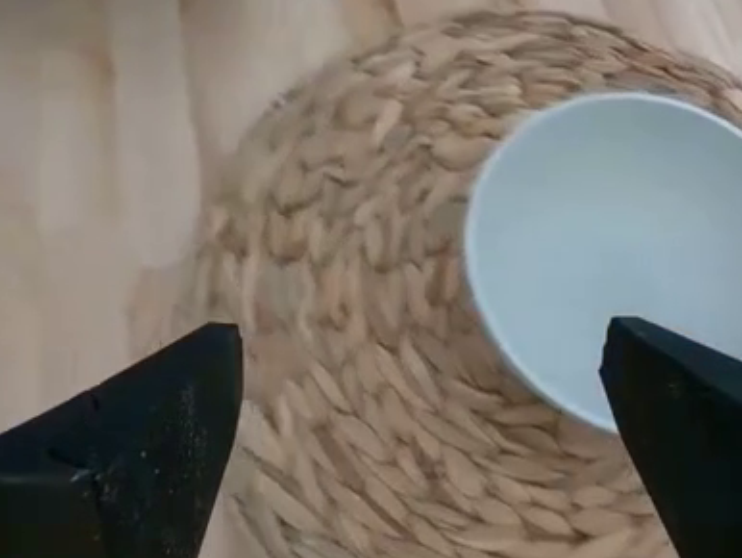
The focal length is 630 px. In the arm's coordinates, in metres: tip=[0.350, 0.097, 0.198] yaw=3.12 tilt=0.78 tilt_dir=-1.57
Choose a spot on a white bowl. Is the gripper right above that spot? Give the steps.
White bowl: at (643, 216)
Spot straight below the gripper: (406, 443)
Offset right in the image ≈ 0.118 m
Offset up in the image ≈ 0.104 m
Image right, in the arm's axes = (cos(yaw), sin(yaw)) = (cos(3.12), sin(3.12)) = (-1.000, 0.022)
Image up, in the arm's axes = (-sin(yaw), cos(yaw)) = (-0.022, -1.000)
Move = offset right × image right + offset up × image up = 0.118 × (-1.000, 0.022) + 0.104 × (-0.022, -1.000) = (-0.120, -0.101) m
New position = tip + move = (0.350, 0.097) + (-0.120, -0.101) = (0.230, -0.004) m
Length of the move = √((-0.120)² + (-0.101)²) = 0.157 m
Lined up (within 0.02 m)? 0.157 ≥ 0.02, so no
